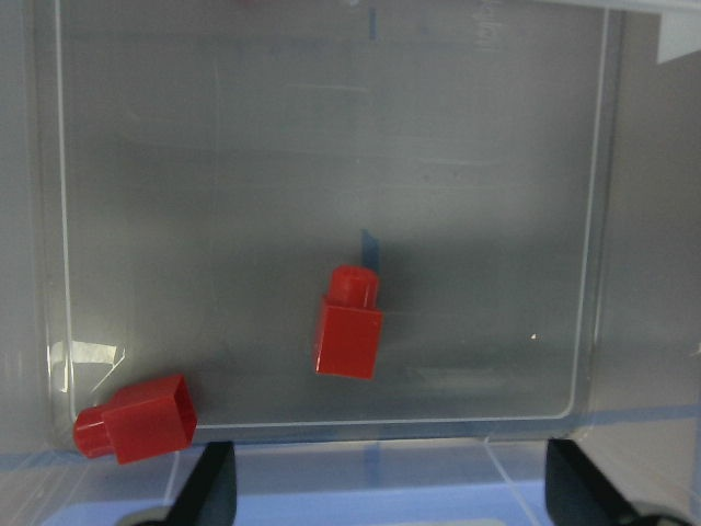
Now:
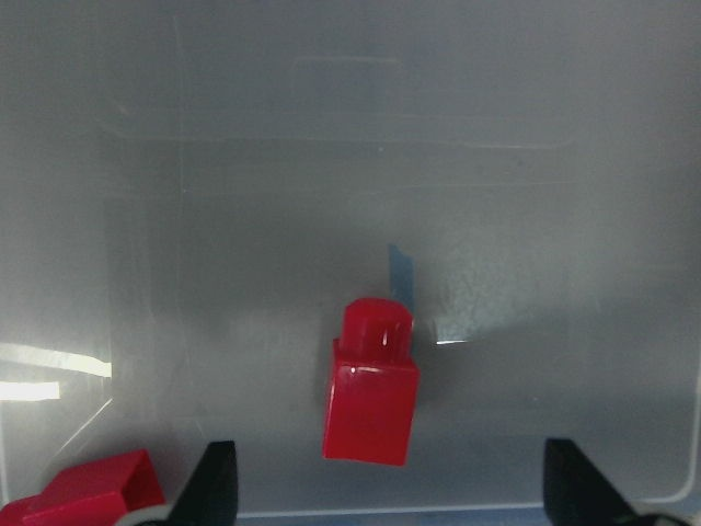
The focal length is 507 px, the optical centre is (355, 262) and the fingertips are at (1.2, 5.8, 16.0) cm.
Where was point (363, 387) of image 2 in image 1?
[345, 323]
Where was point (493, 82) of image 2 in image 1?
[437, 115]
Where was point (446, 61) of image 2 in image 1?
[404, 98]
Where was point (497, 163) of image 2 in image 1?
[439, 174]
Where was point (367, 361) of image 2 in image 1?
[347, 306]
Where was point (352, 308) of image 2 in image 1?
[336, 271]
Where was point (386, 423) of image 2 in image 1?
[359, 348]
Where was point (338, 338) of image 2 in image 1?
[326, 292]
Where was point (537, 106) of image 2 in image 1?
[467, 135]
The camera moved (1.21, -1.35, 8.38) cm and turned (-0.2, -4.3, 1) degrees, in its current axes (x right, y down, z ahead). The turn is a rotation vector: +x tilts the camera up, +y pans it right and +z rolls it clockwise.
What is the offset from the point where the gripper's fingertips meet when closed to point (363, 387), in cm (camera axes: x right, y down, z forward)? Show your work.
Match in image 1: (345, 323)
Lens distortion: small
With the camera's turn undone = (345, 323) rotated by (0.2, 4.3, -1) degrees = (384, 321)
Parallax in y = 321 - 387 = -66 px
Pixels from centre = 321 - 262 = 59 px
Depth = (focal length * move down - pixels from centre * move ahead) / parallax = (507 * (-1.35) - 59 * 8.38) / (-66) = (-684.45 - 494.42) / (-66) = -1178.87 / (-66) = 17.9 cm
Right of the camera = (x - centre x) * depth / focal length = (363 - 355) * 17.9 / 507 = 0.3 cm
Down from the camera = (y - centre y) * depth / focal length = (387 - 262) * 17.9 / 507 = 4.4 cm
From the fingertips = (right, down, depth) - fingertips = (0.3, 4.4, 17.9) - (1.2, 5.8, 16.0) = (-0.9, -1.4, 1.9) cm
Between the fingers? no
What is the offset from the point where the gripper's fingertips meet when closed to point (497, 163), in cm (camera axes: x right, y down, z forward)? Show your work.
Match in image 1: (439, 174)
Lens distortion: small
With the camera's turn undone = (439, 174) rotated by (0.2, 4.3, -1) degrees = (477, 169)
Parallax in x = 477 - 497 = -20 px
Pixels from centre = 477 - 355 = 122 px
Depth = (focal length * move right - pixels from centre * move ahead) / parallax = (507 * 1.21 - 122 * 8.38) / (-20) = (613.47 - 1022.36) / (-20) = -408.89 / (-20) = 20.4 cm
Right of the camera = (x - centre x) * depth / focal length = (497 - 355) * 20.4 / 507 = 5.7 cm
Down from the camera = (y - centre y) * depth / focal length = (163 - 262) * 20.4 / 507 = -4.0 cm
From the fingertips = (right, down, depth) - fingertips = (5.7, -4.0, 20.4) - (1.2, 5.8, 16.0) = (4.5, -9.8, 4.4) cm
Between the fingers? no
